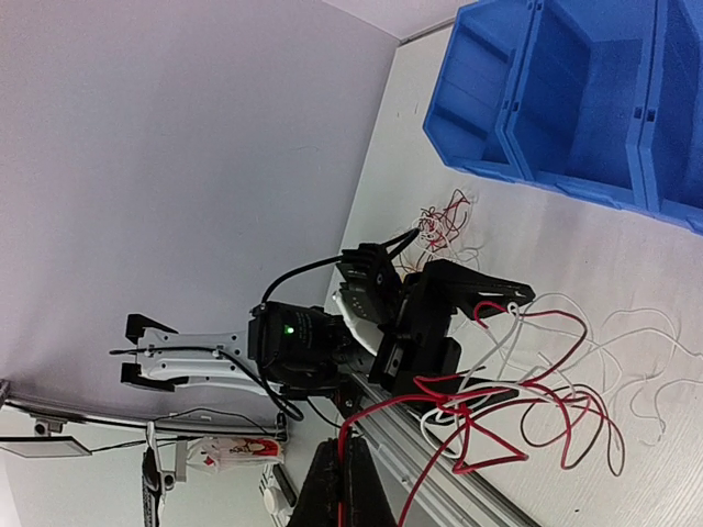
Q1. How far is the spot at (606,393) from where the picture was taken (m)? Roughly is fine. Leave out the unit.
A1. 0.30

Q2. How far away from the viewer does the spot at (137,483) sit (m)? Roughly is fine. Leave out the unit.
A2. 0.77

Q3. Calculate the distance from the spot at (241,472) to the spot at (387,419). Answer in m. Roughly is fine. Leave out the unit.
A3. 0.58

